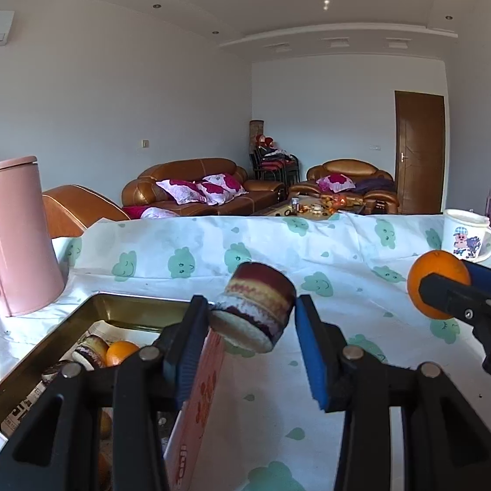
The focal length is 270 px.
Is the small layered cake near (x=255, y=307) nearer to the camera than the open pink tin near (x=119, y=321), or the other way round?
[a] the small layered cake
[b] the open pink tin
[a]

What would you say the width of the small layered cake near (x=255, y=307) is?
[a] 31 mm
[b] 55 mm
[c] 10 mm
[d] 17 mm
[a]

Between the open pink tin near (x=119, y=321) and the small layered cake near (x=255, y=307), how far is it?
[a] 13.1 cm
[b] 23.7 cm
[b]

